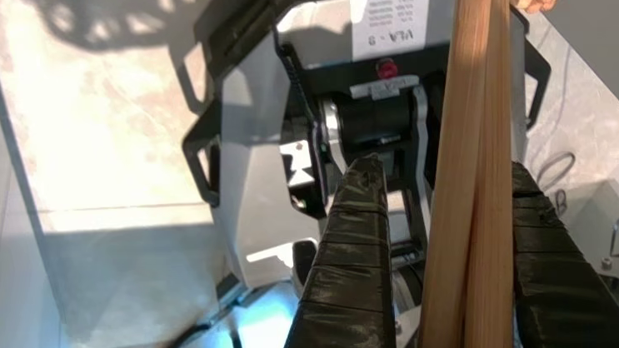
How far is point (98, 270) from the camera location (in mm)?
1328

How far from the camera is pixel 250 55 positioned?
0.69 metres

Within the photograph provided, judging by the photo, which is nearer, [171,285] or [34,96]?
[34,96]

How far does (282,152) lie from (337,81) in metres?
0.17

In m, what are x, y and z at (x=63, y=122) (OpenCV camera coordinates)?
(-0.422, -0.086, 1.008)

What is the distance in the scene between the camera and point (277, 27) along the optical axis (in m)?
0.67

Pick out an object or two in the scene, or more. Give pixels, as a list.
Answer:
- chopsticks (470, 231)

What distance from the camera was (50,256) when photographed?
4.112ft

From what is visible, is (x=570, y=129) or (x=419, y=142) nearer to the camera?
(x=419, y=142)

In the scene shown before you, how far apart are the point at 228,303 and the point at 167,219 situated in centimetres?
40.2

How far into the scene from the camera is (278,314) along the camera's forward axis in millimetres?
1632

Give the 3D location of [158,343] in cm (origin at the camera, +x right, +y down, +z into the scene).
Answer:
(-43.9, 50.2, 163.4)

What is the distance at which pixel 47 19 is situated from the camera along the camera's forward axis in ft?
2.86

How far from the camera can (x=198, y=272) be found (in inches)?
55.94

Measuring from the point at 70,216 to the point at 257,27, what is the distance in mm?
701

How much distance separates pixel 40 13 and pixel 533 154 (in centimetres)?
111.9

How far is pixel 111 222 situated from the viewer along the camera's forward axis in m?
1.22
